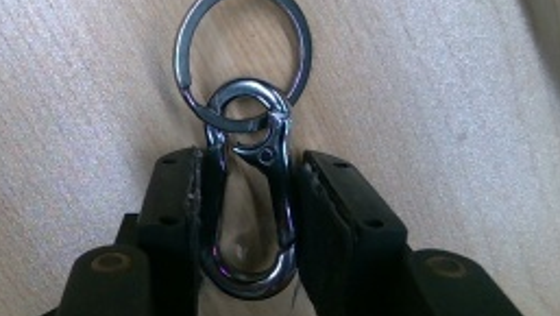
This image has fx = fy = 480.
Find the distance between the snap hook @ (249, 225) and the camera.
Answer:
Approximately 9.7 cm
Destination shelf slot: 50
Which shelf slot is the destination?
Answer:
Slot 50
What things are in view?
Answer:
Carabiner, key ring, black gripper jaws
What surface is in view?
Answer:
It is a light wood-look surface.
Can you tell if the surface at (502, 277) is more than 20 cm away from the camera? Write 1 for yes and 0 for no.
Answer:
0
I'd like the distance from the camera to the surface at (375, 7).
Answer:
Approximately 10.7 cm
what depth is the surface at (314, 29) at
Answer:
Approximately 10.6 cm
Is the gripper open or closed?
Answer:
Partly open, around an object
